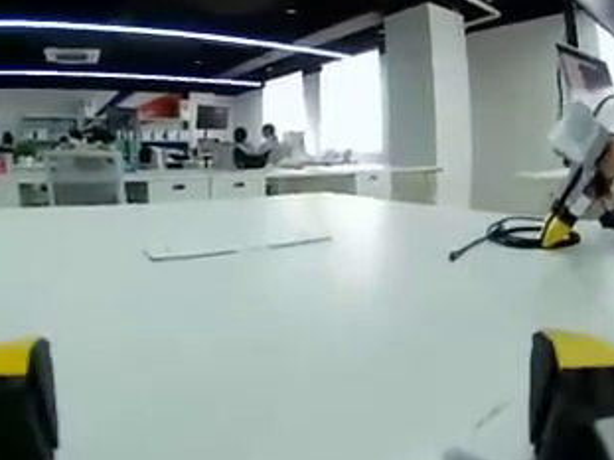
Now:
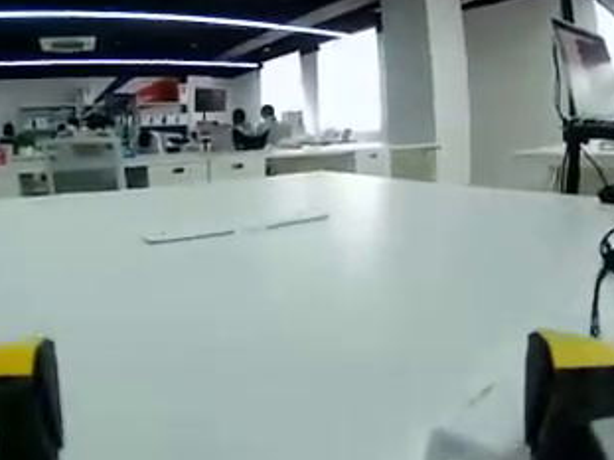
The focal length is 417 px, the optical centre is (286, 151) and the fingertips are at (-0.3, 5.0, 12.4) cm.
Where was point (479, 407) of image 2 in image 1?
[488, 427]
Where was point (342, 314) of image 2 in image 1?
[348, 336]
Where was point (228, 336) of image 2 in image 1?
[233, 355]
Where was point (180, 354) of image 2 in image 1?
[185, 371]
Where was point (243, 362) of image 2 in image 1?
[249, 381]
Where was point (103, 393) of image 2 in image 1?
[105, 407]
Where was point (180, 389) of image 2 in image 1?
[185, 407]
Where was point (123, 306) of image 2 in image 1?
[125, 322]
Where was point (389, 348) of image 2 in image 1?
[396, 370]
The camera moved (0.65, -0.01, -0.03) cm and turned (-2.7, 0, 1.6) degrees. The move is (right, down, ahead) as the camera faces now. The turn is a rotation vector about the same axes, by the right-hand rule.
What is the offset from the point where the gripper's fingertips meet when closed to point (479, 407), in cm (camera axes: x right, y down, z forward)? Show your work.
Match in image 1: (488, 427)
Lens distortion: too large to triangulate
Estimated depth ≈ 12.3 cm
Right of the camera ≈ 7.3 cm
Down from the camera ≈ 9.7 cm
Offset = (right, down, depth) − fingertips = (7.3, 9.7, 12.3) − (-0.3, 5.0, 12.4) = (7.6, 4.7, -0.1) cm
Would the fingertips close on that exact spot? no
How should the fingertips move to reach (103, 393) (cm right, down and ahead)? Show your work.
Match in image 1: (105, 407)
Lens distortion: large, but it mostly cancels out here
Without the rotation = (105, 407) rotated by (2.7, 0, -1.6) degrees = (117, 385)
Parallax in x = 117 − 103 = 14 px
Pixels from centre = 117 − 286 = -169 px
Depth = (focal length × move right − pixels from centre × move ahead) ÷ parallax = (417 × 0.65 − (-169) × (-0.03)) ÷ 14 = (271.05 − 5.07) ÷ 14 = 265.98 ÷ 14 = 19.0 cm
Right of the camera ≈ -10.4 cm
Down from the camera ≈ 13.7 cm
Offset = (right, down, depth) − fingertips = (-10.4, 13.7, 19.0) − (-0.3, 5.0, 12.4) = (-10.1, 8.7, 6.6) cm
Would the fingertips close on that exact spot? no
